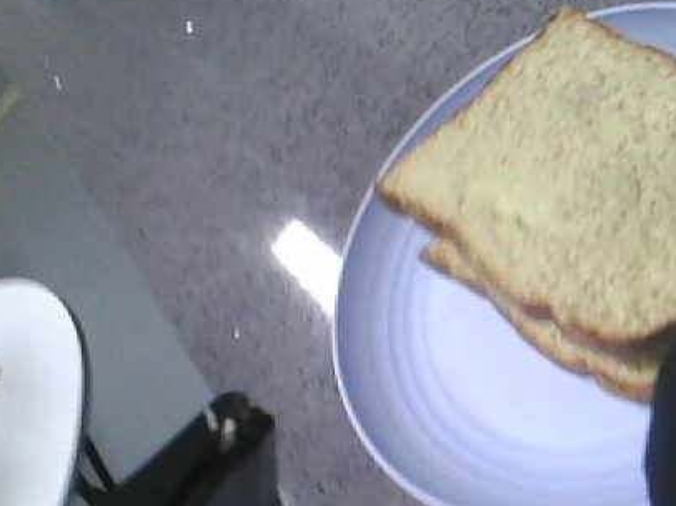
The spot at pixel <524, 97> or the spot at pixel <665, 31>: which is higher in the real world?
It's the spot at pixel <524, 97>.

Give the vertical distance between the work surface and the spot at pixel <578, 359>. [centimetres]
It's 2.3cm up.

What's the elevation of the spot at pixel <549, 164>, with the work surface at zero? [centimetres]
It's 5.8cm up.

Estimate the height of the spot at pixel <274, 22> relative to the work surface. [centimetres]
It's 0.0cm up.

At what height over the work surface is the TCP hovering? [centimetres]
I'd estimate 17.4cm.

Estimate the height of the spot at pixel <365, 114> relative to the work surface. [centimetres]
Its height is 0.0cm.

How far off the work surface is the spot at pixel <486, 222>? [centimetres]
It's 6.2cm up.

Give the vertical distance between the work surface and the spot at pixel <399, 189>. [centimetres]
Its height is 6.6cm.

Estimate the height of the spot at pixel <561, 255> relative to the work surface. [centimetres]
It's 5.8cm up.

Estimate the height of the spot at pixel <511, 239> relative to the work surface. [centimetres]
It's 6.1cm up.

